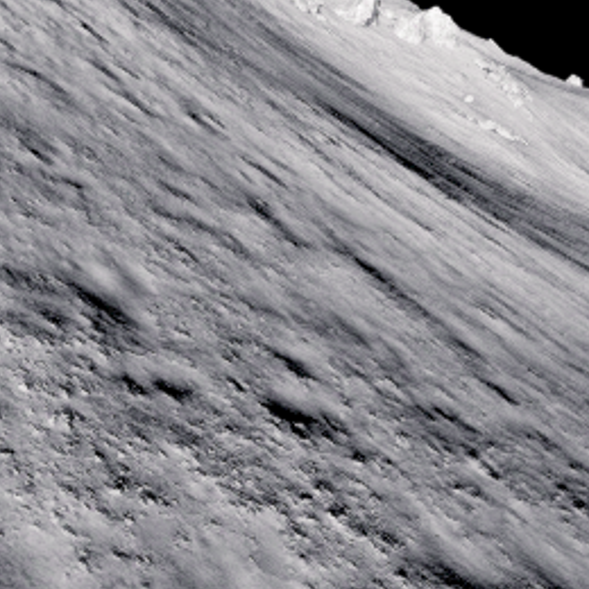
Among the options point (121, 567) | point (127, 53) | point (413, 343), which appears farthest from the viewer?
point (127, 53)

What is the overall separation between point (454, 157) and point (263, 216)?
86.9ft

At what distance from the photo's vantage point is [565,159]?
5403cm

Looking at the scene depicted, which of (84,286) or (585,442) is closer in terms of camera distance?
(84,286)

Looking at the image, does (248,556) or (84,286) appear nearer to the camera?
(248,556)

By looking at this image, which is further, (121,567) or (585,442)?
(585,442)

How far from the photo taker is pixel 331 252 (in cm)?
1271

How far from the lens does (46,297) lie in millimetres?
7171

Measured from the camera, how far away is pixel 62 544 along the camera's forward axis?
4833 millimetres

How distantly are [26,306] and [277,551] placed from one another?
3318 millimetres

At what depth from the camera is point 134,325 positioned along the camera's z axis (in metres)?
7.57

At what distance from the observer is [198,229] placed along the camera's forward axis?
34.6 feet

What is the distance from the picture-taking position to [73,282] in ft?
25.2

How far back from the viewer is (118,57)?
16.2 metres

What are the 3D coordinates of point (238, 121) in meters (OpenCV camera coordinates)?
(-1.36, -4.10, 17.25)

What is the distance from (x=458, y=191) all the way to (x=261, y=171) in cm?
1309

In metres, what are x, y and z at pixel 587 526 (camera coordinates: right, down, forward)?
(3.50, 2.80, 8.87)

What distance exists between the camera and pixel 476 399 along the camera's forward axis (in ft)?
34.3

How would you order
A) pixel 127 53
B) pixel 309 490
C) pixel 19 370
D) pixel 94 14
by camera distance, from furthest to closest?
pixel 94 14
pixel 127 53
pixel 309 490
pixel 19 370

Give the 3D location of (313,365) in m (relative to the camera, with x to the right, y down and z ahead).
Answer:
(0.21, 0.87, 8.81)

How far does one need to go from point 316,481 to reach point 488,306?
8.90m

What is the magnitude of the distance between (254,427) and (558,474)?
4.77 m

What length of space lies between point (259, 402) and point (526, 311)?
1018 cm
